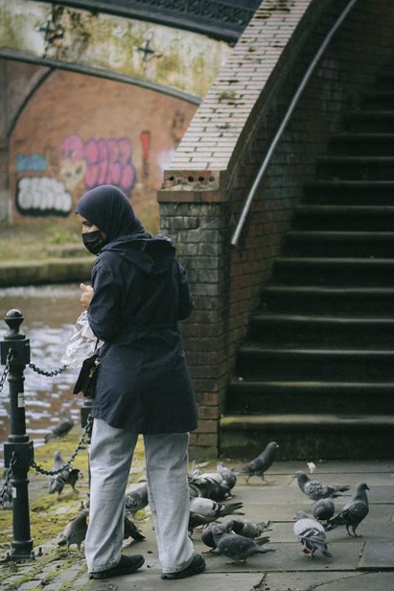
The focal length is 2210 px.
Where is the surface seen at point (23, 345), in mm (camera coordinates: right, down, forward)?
(-991, 287, 12601)

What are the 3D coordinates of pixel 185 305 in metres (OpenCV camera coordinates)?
(-0.06, 0.05, 10.72)

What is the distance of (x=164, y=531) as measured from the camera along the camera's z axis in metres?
10.6

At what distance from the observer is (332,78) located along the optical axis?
20.8m

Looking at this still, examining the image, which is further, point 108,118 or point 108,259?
point 108,118

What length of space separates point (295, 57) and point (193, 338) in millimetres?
3980

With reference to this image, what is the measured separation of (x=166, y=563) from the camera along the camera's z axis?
10664 millimetres

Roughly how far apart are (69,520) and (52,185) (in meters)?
48.5

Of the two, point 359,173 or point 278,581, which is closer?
point 278,581

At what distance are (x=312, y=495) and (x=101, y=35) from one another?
50.4ft

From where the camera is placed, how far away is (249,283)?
673 inches

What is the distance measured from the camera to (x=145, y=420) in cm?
1031

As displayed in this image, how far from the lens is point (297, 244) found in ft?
61.4

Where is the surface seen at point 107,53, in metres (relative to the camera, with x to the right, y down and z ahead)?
(-1.11, -3.02, 27.60)

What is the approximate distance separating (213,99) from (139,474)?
3176 mm

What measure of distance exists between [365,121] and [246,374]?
551 cm

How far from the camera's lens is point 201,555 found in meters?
11.5

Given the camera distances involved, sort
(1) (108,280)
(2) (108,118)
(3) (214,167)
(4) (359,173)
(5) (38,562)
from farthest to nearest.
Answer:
(2) (108,118), (4) (359,173), (3) (214,167), (5) (38,562), (1) (108,280)

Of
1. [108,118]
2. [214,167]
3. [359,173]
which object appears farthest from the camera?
[108,118]

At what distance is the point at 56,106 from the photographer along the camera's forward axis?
6174cm

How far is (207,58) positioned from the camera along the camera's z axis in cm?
2624

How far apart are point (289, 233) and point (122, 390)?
8.38 meters

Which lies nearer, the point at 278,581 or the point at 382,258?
the point at 278,581
